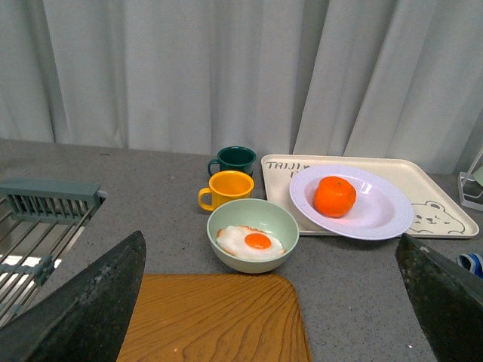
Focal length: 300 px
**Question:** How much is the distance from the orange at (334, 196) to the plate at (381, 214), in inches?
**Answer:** It comes to 4.7 in.

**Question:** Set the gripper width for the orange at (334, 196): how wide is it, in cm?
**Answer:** Probably around 6.9 cm.

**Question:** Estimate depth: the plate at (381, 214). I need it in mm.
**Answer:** The depth is 573 mm.

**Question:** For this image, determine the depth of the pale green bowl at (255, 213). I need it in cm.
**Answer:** That's 49.9 cm.

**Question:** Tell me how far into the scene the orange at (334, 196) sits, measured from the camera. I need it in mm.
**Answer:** It's 526 mm away.

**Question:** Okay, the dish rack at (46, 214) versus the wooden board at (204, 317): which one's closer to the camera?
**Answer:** It looks like the wooden board is nearer.

